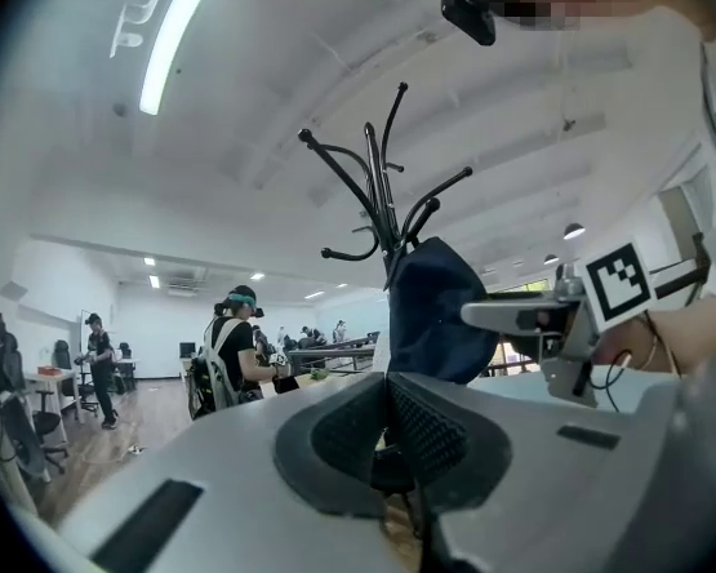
- more distant: the spot at pixel 382,194 or the spot at pixel 471,160: The spot at pixel 471,160.
- closer: the spot at pixel 379,170 or the spot at pixel 538,152: The spot at pixel 379,170.
- farther object (the spot at pixel 306,98 | the spot at pixel 471,128): The spot at pixel 471,128.
- lens-to-spot at pixel 245,216 distance: 2.54 m.
- straight-line distance the spot at pixel 245,216 to the spot at pixel 471,128: 3.49 m.
